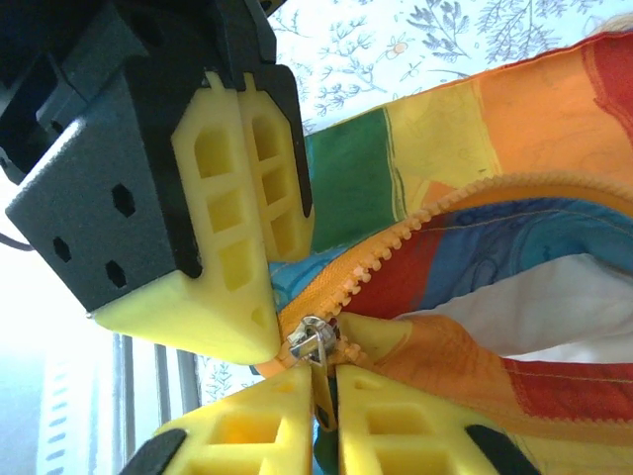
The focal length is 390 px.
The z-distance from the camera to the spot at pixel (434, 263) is 18.0 cm.
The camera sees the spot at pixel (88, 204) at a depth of 7.4 cm.
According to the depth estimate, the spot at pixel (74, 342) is 30.2 cm from the camera.
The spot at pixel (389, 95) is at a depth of 27.6 cm.
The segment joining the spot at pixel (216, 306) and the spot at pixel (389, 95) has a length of 23.9 cm.
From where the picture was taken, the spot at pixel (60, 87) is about 7.5 cm away.
